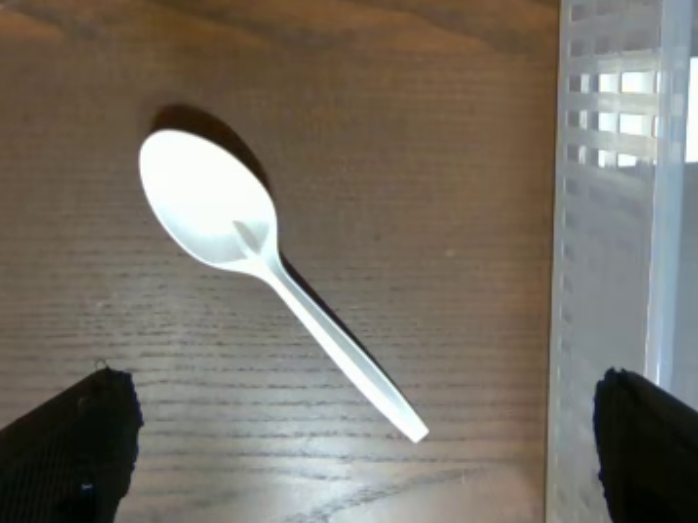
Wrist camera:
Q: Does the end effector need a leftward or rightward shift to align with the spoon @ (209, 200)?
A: I'd say left.
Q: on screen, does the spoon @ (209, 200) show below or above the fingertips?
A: In the photo, the spoon @ (209, 200) is above the fingertips.
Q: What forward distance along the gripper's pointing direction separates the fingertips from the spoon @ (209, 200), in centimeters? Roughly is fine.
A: Estimated 14 centimeters.
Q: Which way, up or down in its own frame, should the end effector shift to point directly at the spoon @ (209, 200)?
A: Move the gripper down.
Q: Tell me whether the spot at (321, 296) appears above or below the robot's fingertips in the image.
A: In the image, the spot at (321, 296) is above the robot's fingertips.
